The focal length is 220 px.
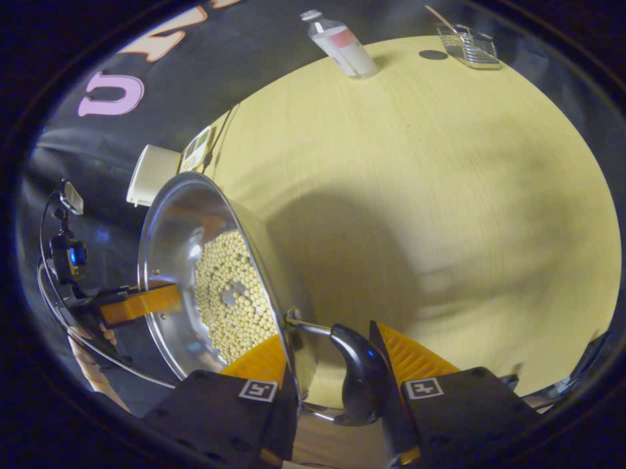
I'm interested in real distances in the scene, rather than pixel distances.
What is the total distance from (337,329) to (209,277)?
0.769ft

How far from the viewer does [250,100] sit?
0.31 metres

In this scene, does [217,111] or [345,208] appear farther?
[217,111]

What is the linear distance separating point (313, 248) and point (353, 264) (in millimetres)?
40

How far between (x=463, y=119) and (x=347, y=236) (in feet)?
0.52

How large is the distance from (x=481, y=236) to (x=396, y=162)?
91mm

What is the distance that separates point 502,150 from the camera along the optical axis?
0.10m

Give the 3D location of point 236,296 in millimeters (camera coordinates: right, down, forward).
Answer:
(-95, 84, 239)

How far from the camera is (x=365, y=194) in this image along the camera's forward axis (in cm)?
16.4

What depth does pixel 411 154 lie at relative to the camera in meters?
0.15

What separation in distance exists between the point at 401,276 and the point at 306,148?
6.55 inches

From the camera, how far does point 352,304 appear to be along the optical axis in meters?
0.16

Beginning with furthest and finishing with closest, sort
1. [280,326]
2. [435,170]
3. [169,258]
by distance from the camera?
[169,258]
[435,170]
[280,326]

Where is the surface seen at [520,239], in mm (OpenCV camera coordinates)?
(140, 3, 94)

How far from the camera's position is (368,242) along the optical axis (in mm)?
158

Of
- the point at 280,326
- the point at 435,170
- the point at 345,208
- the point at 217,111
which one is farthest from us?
the point at 217,111

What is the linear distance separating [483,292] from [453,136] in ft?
0.46

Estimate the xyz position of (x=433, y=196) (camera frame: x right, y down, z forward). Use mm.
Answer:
(86, -32, 135)

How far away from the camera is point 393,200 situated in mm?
152

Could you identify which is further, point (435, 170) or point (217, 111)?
point (217, 111)

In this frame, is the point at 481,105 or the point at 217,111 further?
the point at 217,111

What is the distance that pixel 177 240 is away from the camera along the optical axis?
0.26 metres

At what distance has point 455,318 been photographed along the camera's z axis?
11.2 cm
